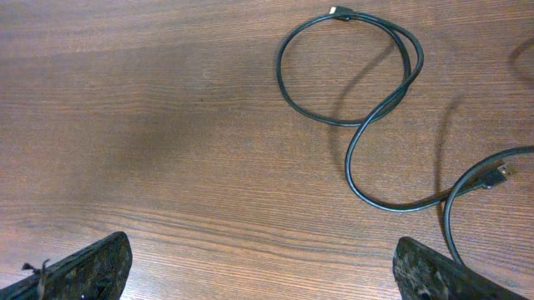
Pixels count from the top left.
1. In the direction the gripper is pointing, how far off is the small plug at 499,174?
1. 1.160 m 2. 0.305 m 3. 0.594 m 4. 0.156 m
4
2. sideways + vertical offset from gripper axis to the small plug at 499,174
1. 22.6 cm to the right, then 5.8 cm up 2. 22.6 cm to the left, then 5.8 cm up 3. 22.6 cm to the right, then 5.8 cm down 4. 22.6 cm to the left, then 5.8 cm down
3
